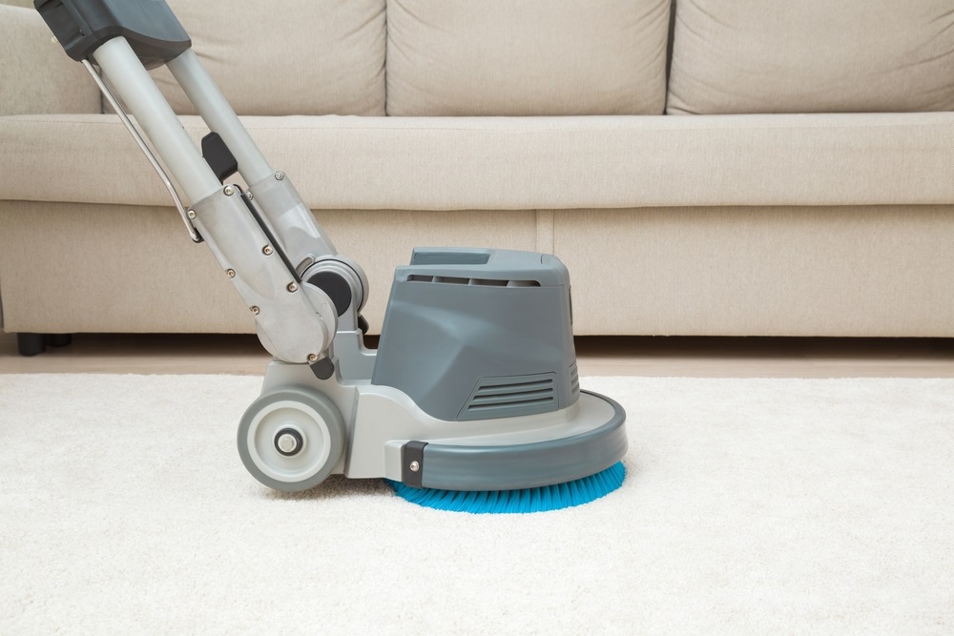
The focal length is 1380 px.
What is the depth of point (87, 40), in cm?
192.1
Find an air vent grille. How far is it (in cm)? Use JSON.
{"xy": [471, 281], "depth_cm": 206.2}
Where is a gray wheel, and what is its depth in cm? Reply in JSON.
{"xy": [291, 439], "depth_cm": 206.4}
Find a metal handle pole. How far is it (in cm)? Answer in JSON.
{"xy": [156, 119], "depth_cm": 195.6}
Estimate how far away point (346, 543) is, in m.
1.95
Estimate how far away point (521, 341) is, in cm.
206.8
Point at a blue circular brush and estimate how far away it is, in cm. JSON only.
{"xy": [517, 496], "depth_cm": 206.4}
